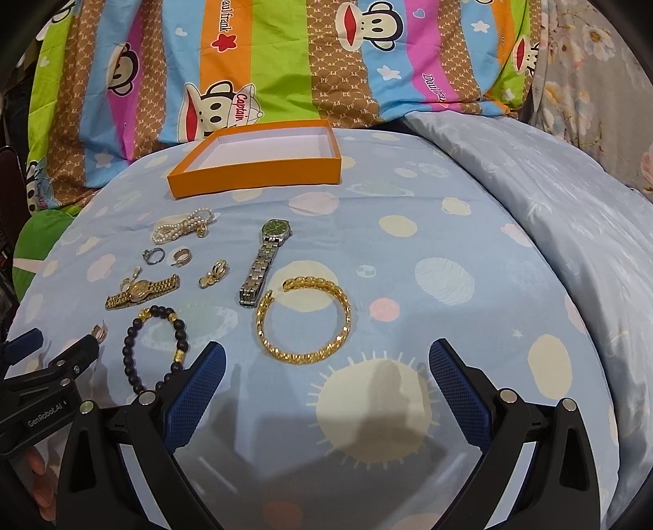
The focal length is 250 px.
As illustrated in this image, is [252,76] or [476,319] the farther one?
[252,76]

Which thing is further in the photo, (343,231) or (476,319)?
(343,231)

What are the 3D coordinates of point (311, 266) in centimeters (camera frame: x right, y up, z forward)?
(-1.2, 0.5, 18.3)

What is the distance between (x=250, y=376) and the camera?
127 millimetres

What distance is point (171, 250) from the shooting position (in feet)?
0.652

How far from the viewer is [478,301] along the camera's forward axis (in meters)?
0.160

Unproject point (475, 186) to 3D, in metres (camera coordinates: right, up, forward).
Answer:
(0.201, 0.119, 0.289)

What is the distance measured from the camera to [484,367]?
0.127 metres

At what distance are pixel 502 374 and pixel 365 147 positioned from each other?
0.359 metres

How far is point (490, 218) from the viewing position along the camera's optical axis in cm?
23.7

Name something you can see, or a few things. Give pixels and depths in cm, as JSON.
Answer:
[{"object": "orange box", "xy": [255, 173], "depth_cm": 25.3}, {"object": "striped blanket", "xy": [286, 82], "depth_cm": 46.4}, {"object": "blue bedsheet", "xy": [408, 261], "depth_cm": 18.8}]

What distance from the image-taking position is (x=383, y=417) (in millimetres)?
113

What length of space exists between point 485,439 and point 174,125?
72.5 centimetres

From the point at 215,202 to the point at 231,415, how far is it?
0.219m

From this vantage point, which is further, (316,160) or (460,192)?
(460,192)

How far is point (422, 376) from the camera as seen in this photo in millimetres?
127

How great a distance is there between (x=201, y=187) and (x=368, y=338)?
0.807ft

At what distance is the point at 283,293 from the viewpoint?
167 mm
